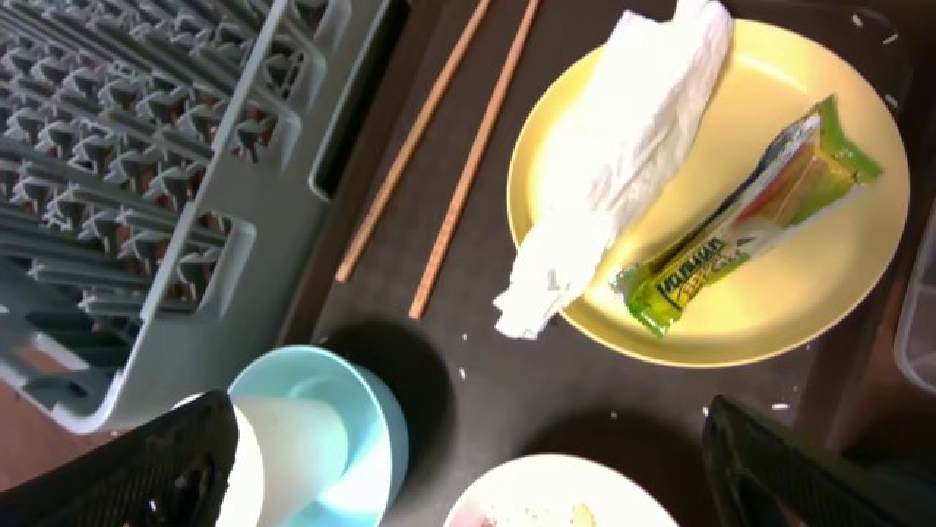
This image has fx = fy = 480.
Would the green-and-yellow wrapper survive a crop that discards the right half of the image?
no
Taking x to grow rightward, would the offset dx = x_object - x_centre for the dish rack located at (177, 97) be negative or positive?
negative
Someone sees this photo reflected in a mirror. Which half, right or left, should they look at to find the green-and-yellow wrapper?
left
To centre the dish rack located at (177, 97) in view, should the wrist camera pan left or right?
left
